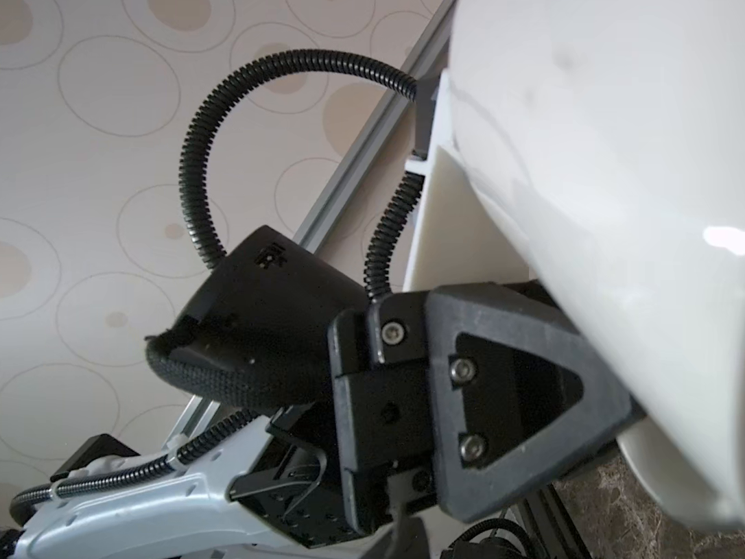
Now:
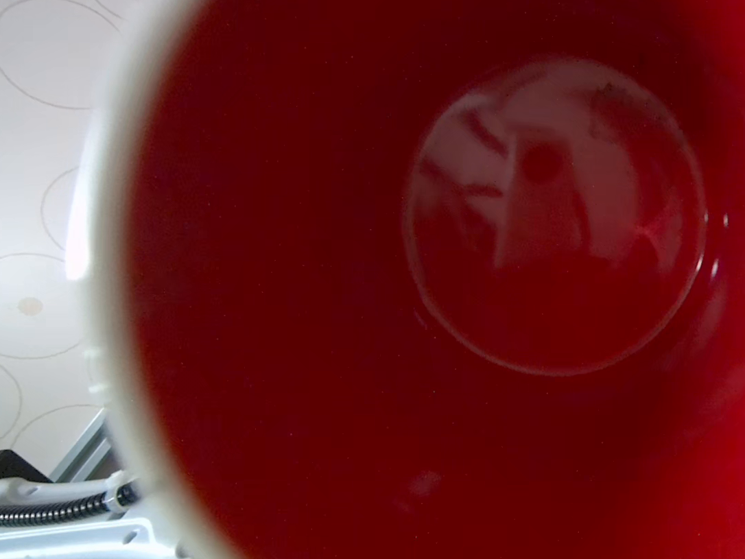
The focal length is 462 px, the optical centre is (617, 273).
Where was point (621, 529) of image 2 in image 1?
moved
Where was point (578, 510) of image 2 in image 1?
moved
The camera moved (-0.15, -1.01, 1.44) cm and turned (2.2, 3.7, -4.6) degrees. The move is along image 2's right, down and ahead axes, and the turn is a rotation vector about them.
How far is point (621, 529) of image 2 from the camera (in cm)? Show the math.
Match in image 1: it moved, so can't triangulate
Estimated depth: about 7.6 cm
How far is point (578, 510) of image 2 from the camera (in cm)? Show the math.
Match in image 1: it moved, so can't triangulate
Estimated depth: about 8.1 cm
